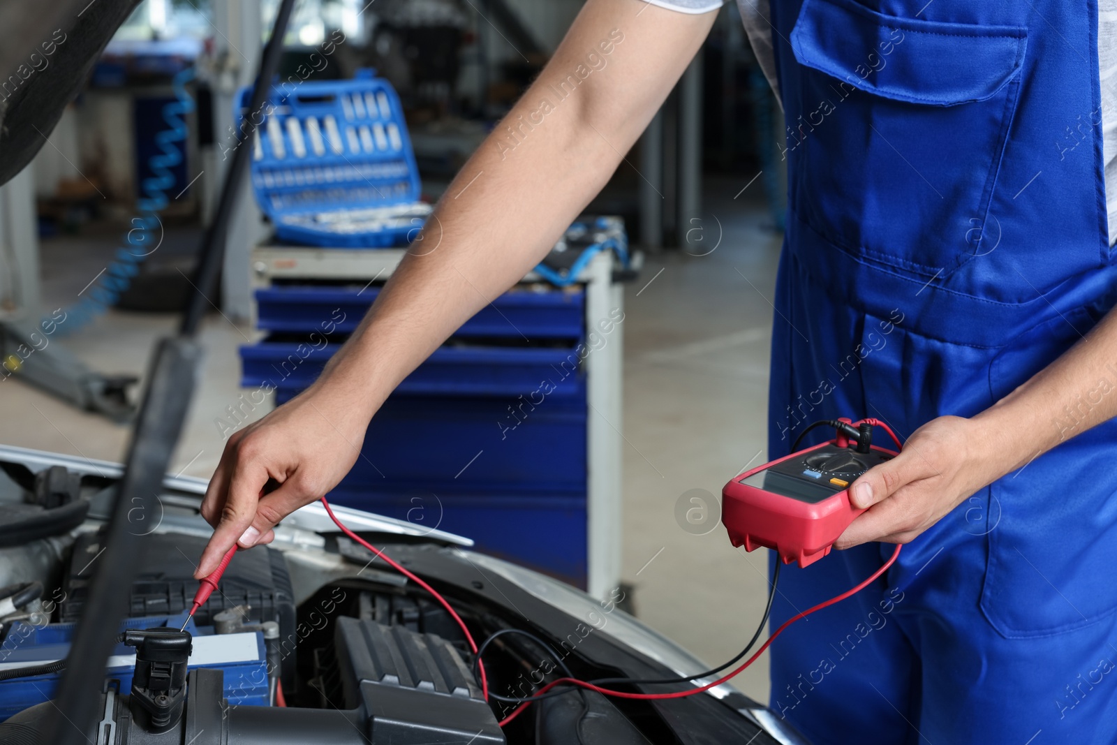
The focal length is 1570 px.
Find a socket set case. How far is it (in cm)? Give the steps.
Pixel: (336, 163)
Edges: (274, 87), (403, 244)
Size in the image = √((403 − 274)² + (244 − 87)²) = 203 px
Physical size ≈ 33.4 cm
Depth = focal length × physical size ÷ size in the image = 1570 × 33.4 ÷ 203 = 258.3 cm
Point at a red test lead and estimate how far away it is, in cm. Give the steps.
Pixel: (209, 586)
Edges: (179, 630), (236, 544)
Size in the image = √((236 − 179)² + (630 − 544)²) = 103 px
Physical size ≈ 8.1 cm
Depth = focal length × physical size ÷ size in the image = 1570 × 8.1 ÷ 103 = 123.5 cm
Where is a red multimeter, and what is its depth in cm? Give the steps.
Pixel: (802, 496)
Edges: (733, 543), (878, 447)
Size in the image = √((878 − 733)² + (543 − 447)²) = 174 px
Physical size ≈ 13.2 cm
Depth = focal length × physical size ÷ size in the image = 1570 × 13.2 ÷ 174 = 119.1 cm
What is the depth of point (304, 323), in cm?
231.6
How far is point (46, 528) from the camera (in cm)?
146.5
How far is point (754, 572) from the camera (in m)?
2.851
